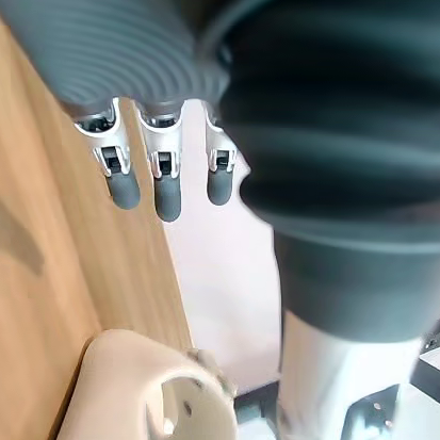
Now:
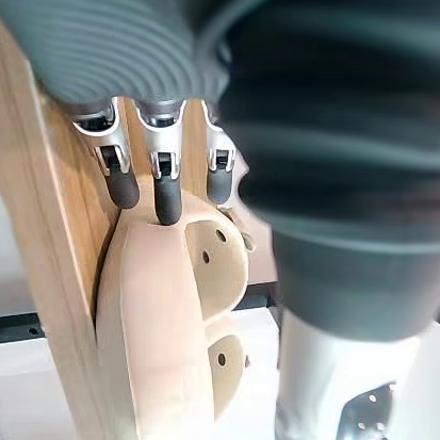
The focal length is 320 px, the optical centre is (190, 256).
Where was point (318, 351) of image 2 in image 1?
on the gripper
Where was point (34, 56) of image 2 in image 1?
on the gripper
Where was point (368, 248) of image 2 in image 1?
on the gripper
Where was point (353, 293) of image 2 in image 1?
on the gripper
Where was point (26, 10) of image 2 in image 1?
on the gripper
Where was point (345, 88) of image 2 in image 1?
on the gripper
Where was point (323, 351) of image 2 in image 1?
on the gripper
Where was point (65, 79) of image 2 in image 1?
on the gripper
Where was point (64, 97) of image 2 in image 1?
on the gripper
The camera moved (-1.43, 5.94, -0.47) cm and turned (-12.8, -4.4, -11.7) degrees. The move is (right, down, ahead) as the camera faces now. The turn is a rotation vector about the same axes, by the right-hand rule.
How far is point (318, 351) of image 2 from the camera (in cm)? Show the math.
Same point in image 1: it moves with the camera, so can't triangulate
Estimated depth ~ 6.2 cm
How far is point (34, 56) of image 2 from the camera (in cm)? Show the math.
Same point in image 1: it moves with the camera, so can't triangulate
Estimated depth ~ 6.3 cm
